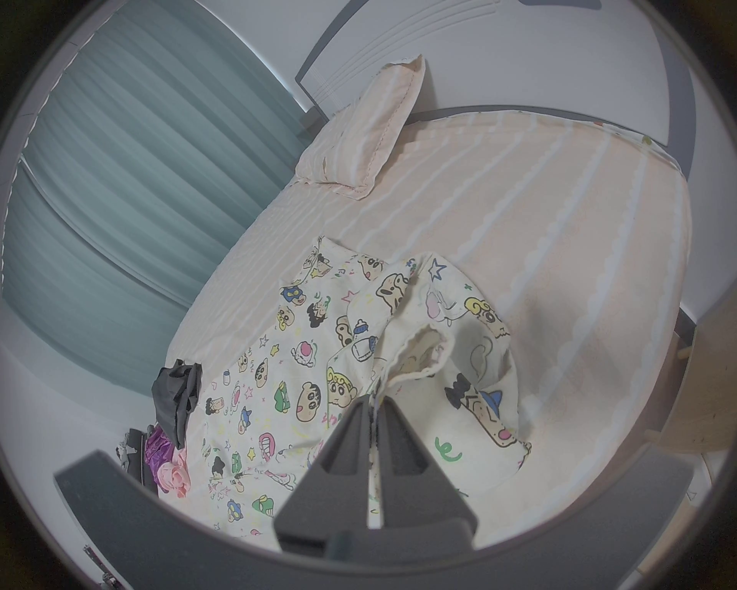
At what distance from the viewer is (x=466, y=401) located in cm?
12.0

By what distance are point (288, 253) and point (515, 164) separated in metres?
0.525

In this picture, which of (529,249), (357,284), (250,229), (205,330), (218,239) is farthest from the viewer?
(218,239)

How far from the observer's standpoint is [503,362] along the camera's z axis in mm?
132

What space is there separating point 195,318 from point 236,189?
0.913 metres

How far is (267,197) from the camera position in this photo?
4.241 ft

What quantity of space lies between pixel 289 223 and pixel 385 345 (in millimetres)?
571

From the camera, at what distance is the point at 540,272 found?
0.164m

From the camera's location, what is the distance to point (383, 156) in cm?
42.6

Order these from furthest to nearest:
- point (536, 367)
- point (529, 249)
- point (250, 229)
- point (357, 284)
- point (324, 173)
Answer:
point (250, 229) → point (324, 173) → point (357, 284) → point (529, 249) → point (536, 367)

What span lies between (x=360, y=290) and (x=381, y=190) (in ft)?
0.877

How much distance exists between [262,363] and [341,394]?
20.8 centimetres

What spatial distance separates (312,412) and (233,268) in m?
0.806

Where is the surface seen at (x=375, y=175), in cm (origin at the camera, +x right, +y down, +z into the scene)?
(1.7, -27.5, 41.3)

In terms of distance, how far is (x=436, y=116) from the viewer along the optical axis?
1.447ft

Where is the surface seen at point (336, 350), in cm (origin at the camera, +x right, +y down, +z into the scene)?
(-3.9, 6.7, 23.8)

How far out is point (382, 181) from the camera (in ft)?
1.386

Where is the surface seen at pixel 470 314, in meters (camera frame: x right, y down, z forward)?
(0.085, 0.016, 0.155)

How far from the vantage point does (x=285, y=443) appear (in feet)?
0.709

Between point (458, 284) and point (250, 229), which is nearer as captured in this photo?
point (458, 284)

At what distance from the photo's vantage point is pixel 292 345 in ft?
0.998

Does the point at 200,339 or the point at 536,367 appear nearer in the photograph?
the point at 536,367
